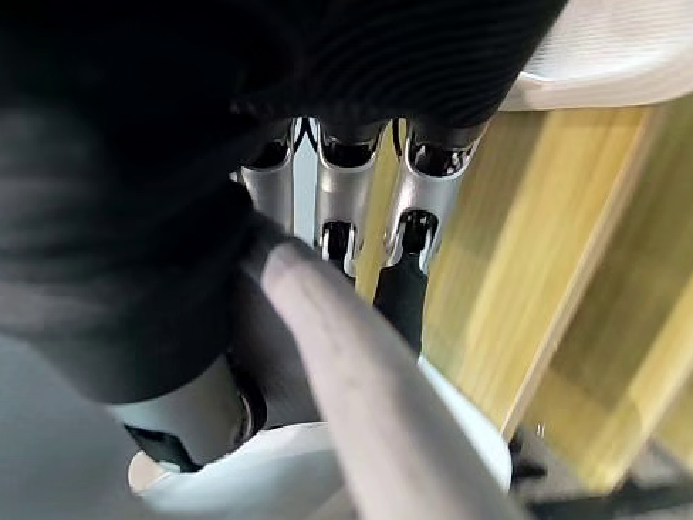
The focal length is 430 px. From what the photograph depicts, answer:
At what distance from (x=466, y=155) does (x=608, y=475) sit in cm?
46.8

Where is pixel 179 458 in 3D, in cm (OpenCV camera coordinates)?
(-3.2, 3.8, 7.8)

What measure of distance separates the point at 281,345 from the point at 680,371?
459mm

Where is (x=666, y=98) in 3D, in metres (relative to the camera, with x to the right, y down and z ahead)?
(0.147, -0.074, 0.220)

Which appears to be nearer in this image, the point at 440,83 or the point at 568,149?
the point at 440,83

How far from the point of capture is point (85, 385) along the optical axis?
61 millimetres

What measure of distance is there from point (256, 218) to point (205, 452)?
46 millimetres

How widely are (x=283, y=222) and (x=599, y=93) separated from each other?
0.200m

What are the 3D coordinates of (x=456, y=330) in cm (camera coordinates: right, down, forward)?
(9.6, 6.3, 39.1)

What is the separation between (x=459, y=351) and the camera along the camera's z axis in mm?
387

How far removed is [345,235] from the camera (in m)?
0.148

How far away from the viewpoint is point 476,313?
37.1cm

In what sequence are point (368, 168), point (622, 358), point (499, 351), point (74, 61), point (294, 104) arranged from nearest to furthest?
point (74, 61), point (294, 104), point (368, 168), point (499, 351), point (622, 358)

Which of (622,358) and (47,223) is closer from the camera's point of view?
(47,223)

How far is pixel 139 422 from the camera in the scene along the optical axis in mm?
68

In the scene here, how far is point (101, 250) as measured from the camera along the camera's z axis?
5.0 centimetres

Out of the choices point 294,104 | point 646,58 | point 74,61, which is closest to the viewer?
point 74,61

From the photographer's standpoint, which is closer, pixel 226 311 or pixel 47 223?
pixel 47 223

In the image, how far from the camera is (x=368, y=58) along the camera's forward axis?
0.064m

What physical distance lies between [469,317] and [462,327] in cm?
1.3

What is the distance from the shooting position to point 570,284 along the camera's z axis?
295mm

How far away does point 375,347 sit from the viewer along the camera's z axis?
0.061m

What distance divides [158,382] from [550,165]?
0.306 meters
